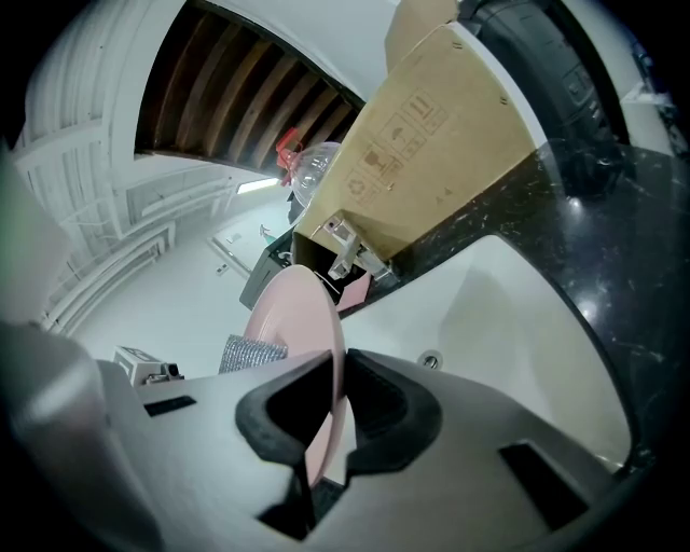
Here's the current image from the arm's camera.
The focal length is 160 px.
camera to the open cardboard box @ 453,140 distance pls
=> The open cardboard box @ 453,140 sits about 20.6 centimetres away.
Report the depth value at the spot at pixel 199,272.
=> Roughly 181.0 centimetres.
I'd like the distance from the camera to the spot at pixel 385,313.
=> Close to 28.2 centimetres.
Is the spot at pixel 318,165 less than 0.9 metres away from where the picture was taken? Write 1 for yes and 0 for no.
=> 1
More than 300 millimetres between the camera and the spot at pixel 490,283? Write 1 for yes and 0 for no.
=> 0
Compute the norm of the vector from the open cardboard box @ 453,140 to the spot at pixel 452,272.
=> I get 23.0 centimetres.
